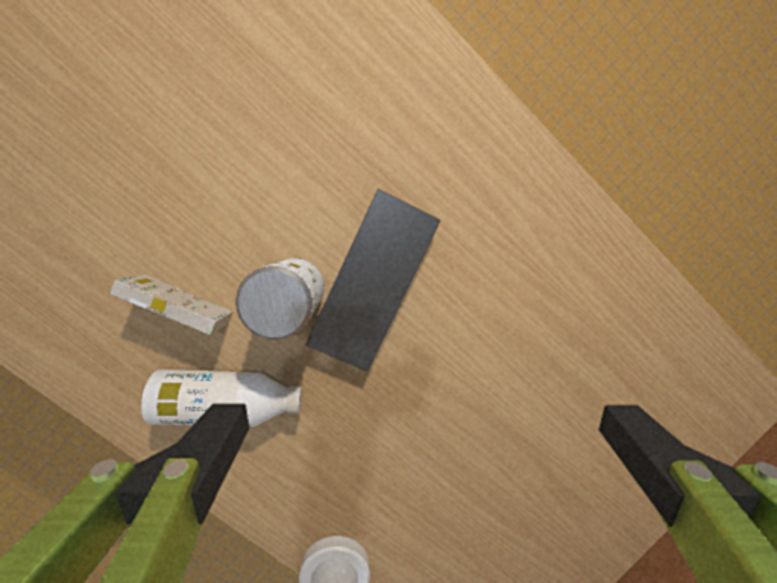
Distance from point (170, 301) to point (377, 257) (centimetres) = 22
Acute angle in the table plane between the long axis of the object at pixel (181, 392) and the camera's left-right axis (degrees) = 4
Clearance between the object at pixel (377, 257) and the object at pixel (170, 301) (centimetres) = 9
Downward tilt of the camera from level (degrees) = 81
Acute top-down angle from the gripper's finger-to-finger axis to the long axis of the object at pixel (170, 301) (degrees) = 25
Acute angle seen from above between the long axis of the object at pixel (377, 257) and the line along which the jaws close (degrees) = 65
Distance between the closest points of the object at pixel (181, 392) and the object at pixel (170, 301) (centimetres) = 5
